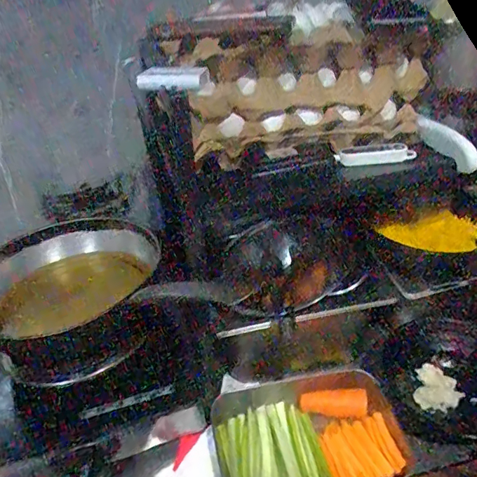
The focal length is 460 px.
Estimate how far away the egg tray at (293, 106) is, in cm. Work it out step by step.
Edge pixels: (189, 106), (428, 82)
True span ~ 28.4 cm
Span in pixels = sqrt((428 - 189)**2 + (106 - 82)**2) = 240 px
Distance = focal length * true span / span in pixels = 460 * 28.4 / 240 = 54.4 cm
